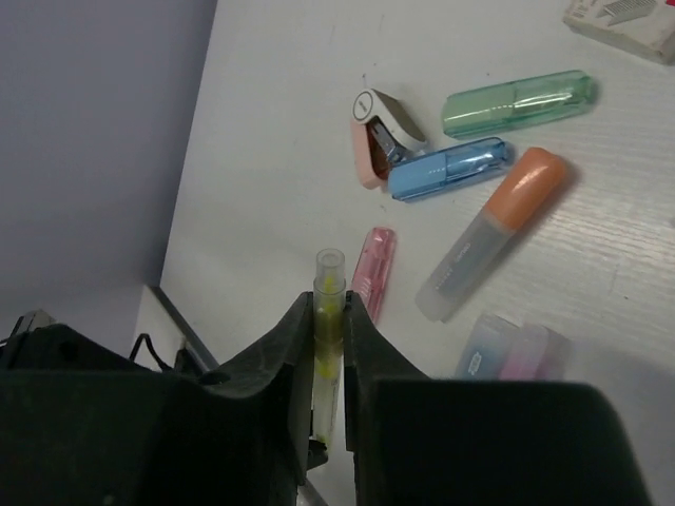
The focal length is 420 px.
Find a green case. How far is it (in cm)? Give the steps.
Pixel: (517, 101)
Edges: (442, 120), (593, 88)
Apparent span = √((593 - 442)² + (120 - 88)²) = 154 px
Actual span ≈ 8.3 cm
Distance = focal length · actual span / apparent span = 420 · 8.3 / 154 = 22.6 cm
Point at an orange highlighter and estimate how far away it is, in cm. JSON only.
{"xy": [496, 227], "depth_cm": 22.5}
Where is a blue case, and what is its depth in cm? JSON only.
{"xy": [451, 169], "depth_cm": 25.4}
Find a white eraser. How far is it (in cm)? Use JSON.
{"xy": [623, 21], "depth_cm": 18.6}
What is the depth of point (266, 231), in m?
0.433
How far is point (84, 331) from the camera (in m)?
0.656
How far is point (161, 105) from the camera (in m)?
0.625
